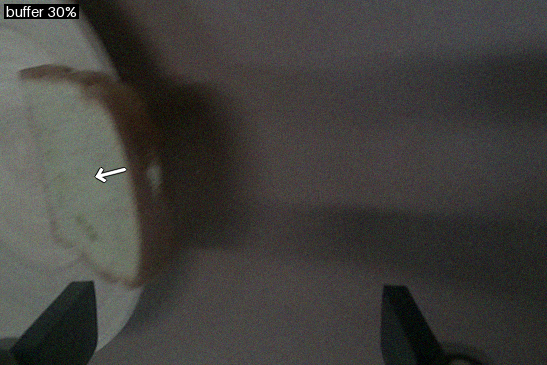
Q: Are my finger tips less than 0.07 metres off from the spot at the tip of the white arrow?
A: no
